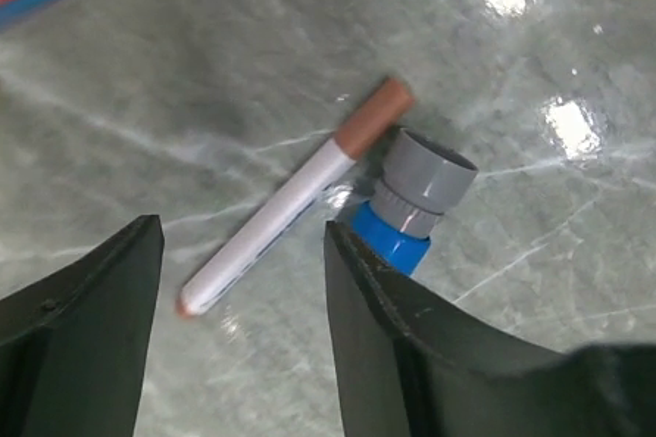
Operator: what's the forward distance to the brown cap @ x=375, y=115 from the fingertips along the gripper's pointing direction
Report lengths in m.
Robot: 0.060 meters
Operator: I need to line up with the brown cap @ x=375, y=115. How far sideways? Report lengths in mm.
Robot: Right by 43 millimeters
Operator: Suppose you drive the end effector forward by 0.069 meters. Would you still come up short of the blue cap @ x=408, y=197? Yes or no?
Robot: No
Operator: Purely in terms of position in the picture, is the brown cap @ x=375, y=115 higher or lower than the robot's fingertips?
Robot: Higher
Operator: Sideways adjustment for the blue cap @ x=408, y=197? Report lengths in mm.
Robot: Right by 52 millimeters
